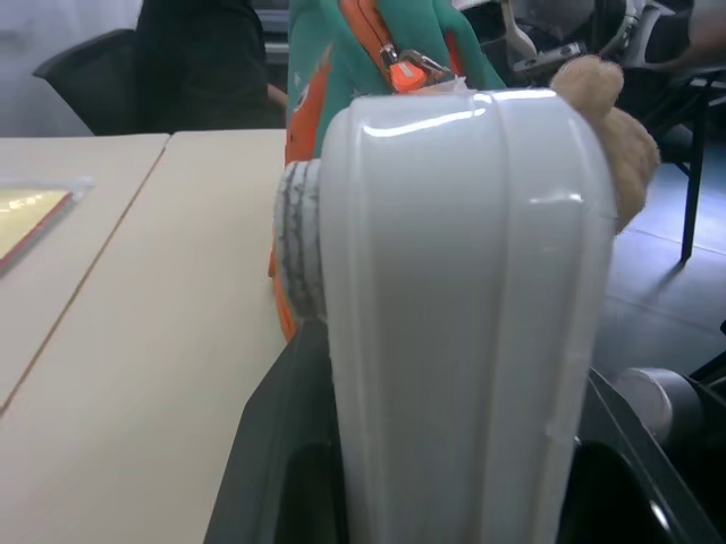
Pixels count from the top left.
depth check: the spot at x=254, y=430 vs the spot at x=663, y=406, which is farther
the spot at x=663, y=406
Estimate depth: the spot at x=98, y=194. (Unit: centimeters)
about 50.5 cm
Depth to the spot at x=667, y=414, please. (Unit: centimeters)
about 40.8 cm
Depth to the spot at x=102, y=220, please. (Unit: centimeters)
about 46.8 cm
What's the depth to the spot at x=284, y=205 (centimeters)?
about 6.6 cm
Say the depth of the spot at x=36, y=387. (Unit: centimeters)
about 30.9 cm
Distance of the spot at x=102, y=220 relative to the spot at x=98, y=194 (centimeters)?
about 5.7 cm
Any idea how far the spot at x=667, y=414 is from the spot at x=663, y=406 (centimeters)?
about 0.8 cm
